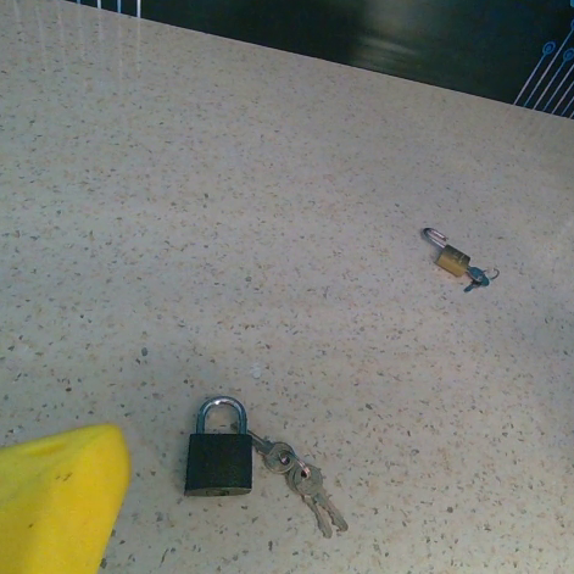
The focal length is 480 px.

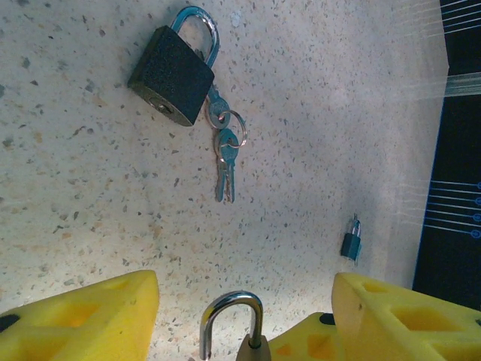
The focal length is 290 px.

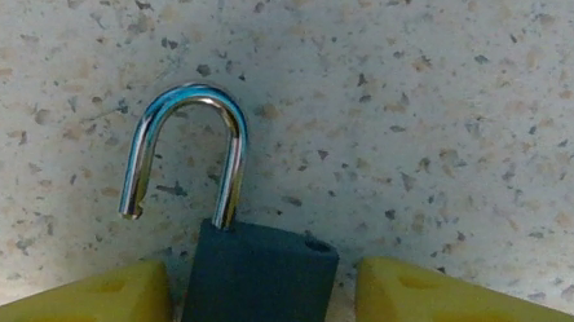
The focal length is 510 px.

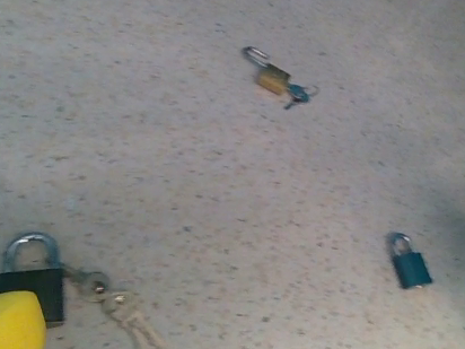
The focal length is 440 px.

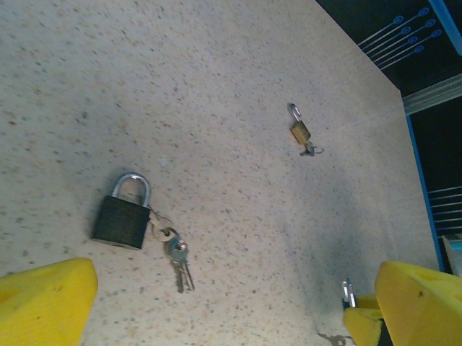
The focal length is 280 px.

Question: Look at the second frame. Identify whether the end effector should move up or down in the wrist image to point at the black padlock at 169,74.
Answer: Up, in the camera frame.

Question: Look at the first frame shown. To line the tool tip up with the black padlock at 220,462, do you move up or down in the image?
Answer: Down in the wrist-cam view.

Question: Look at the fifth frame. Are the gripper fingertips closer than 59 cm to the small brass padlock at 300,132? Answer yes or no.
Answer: yes

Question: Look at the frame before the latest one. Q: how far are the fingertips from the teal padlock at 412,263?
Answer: 26.4 cm away.

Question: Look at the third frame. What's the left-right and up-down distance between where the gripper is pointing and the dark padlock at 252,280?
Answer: 0.1 cm left and 0.8 cm up should do it.

